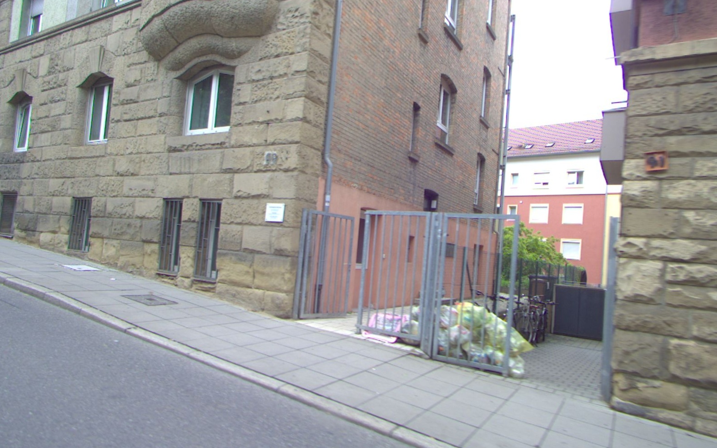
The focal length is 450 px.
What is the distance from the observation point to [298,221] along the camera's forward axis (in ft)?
25.0

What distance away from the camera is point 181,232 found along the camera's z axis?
907cm

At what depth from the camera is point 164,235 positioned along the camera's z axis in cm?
955

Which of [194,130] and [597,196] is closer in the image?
[194,130]

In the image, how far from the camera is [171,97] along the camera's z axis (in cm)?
966

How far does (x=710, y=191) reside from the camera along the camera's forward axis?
4.57 m

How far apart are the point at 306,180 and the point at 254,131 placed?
1.39 m

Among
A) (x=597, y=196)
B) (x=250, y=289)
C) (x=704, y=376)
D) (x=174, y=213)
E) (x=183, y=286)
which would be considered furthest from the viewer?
(x=597, y=196)

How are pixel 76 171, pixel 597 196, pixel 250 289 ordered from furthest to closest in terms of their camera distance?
pixel 597 196 → pixel 76 171 → pixel 250 289

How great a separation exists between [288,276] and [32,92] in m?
10.9

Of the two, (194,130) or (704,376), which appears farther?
(194,130)

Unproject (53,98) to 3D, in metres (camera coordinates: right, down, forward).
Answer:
(-8.25, -3.26, 12.42)

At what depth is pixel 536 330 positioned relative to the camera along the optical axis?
11.6 metres

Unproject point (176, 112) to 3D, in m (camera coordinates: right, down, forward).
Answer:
(-3.85, -2.27, 9.66)

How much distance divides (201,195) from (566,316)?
1241 centimetres

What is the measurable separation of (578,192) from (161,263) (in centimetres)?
3590

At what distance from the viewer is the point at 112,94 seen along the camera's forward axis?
1087cm

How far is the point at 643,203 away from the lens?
4.88 meters

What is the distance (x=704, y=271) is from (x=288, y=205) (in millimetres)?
5701

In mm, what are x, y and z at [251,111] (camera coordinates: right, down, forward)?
(-1969, -1993, 8365)

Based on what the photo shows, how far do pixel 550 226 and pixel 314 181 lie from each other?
35.0 metres

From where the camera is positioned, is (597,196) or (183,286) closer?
(183,286)

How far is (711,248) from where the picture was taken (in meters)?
4.50
